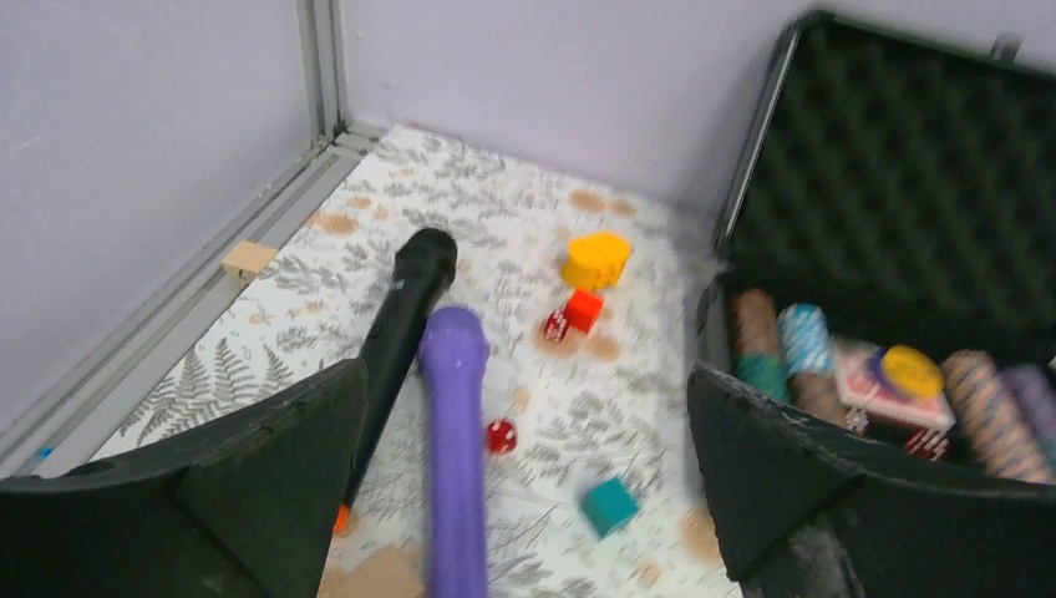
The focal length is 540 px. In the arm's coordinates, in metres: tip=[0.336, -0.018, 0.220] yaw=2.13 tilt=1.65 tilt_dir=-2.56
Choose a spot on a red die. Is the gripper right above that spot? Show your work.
Red die: at (499, 432)
Spot straight below the gripper: (462, 584)
Gap right in the picture ≈ 0.017 m
Gap up in the picture ≈ 0.099 m
Picture right, in the arm's axes = (cos(yaw), sin(yaw)) = (cos(2.13), sin(2.13)) = (-0.531, 0.848)
Picture up, in the arm's axes = (-sin(yaw), cos(yaw)) = (-0.848, -0.531)
Move = gap right * picture right + gap up * picture up = 0.017 * (-0.531, 0.848) + 0.099 * (-0.848, -0.531) = (-0.093, -0.038) m
Target = tip + move = (0.336, -0.018) + (-0.093, -0.038) = (0.243, -0.056) m
Distance to move = sqrt((-0.093)^2 + (-0.038)^2) = 0.100 m
Lined up (within 0.02 m)? 0.100 >= 0.02, so no
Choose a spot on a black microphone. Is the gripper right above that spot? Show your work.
Black microphone: at (427, 256)
Spot straight below the gripper: (462, 584)
Gap right in the picture ≈ -0.050 m
Gap up in the picture ≈ 0.226 m
Picture right, in the arm's axes = (cos(yaw), sin(yaw)) = (cos(2.13), sin(2.13)) = (-0.531, 0.848)
Picture up, in the arm's axes = (-sin(yaw), cos(yaw)) = (-0.848, -0.531)
Move = gap right * picture right + gap up * picture up = -0.050 * (-0.531, 0.848) + 0.226 * (-0.848, -0.531) = (-0.165, -0.162) m
Target = tip + move = (0.336, -0.018) + (-0.165, -0.162) = (0.171, -0.180) m
Distance to move = sqrt((-0.165)^2 + (-0.162)^2) = 0.231 m
Lined up (within 0.02 m)? 0.231 >= 0.02, so no
